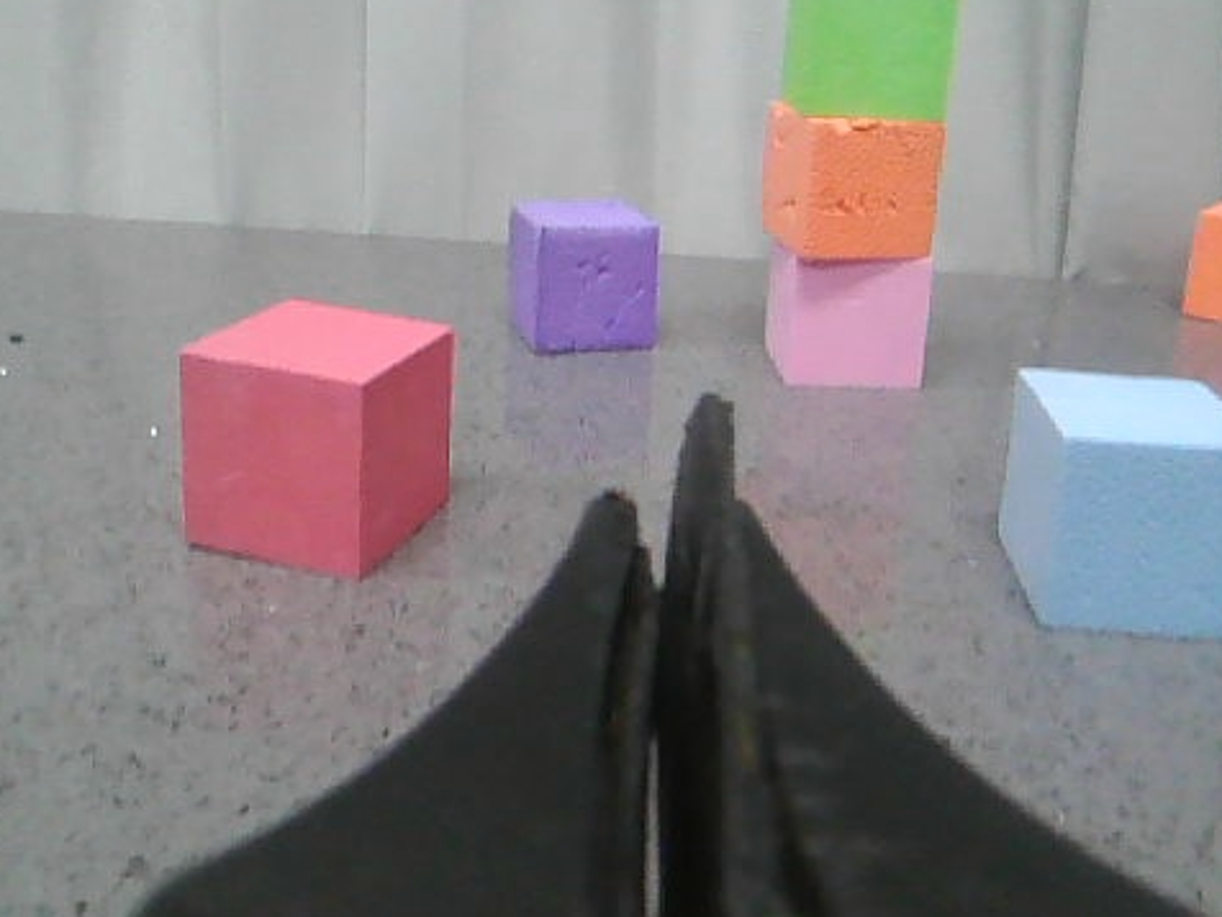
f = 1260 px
versus the green cube at 871,34, is the pink cube at 317,407 farther or closer in camera depth?
A) farther
B) closer
B)
Horizontally in the image, is the green cube at 871,34 on the left or the right of the pink cube at 317,407?
A) right
B) left
A)
In the picture, does the path from the green cube at 871,34 to the pink cube at 317,407 go down or up?
A) down
B) up
A)
Hey, can you tell me if the pink cube at 317,407 is narrower than 10 cm?
A) No
B) Yes
B)
